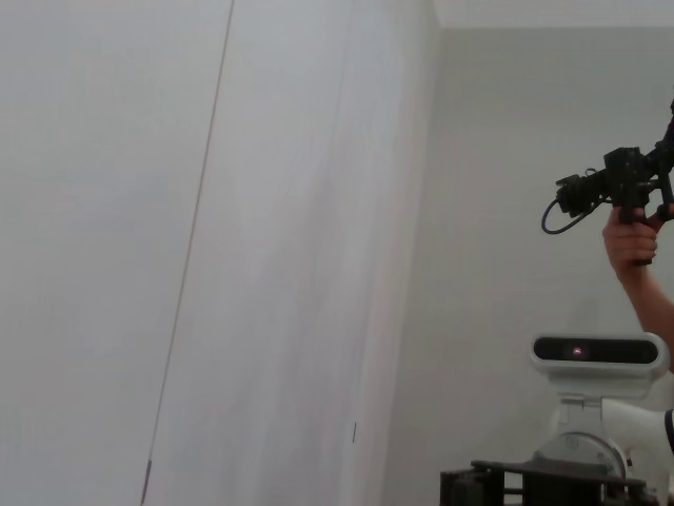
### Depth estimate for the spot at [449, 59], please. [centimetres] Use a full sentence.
The spot at [449, 59] is at a depth of 179.5 cm.

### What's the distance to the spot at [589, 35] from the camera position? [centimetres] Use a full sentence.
The spot at [589, 35] has a depth from the camera of 168.1 cm.

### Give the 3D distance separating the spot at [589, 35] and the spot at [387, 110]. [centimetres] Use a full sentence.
As the crow flies, the spot at [589, 35] to the spot at [387, 110] is 71.7 cm.

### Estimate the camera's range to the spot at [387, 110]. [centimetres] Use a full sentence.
In this image, the depth of the spot at [387, 110] is roughly 132.0 cm.

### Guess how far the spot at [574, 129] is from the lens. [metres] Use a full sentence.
The depth of the spot at [574, 129] is 1.635 m.

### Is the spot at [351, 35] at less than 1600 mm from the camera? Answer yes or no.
Yes

